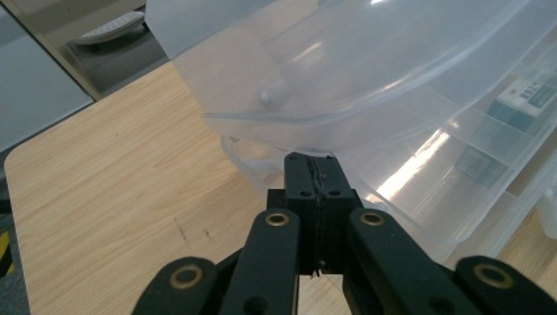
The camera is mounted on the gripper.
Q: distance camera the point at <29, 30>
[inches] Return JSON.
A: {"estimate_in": 41.0}
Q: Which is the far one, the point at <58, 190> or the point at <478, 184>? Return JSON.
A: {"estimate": "point at <58, 190>"}
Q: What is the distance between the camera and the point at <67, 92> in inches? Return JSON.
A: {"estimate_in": 48.1}
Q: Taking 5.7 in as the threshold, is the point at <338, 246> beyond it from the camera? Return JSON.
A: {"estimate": false}
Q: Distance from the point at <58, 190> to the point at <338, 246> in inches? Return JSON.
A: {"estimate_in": 15.2}
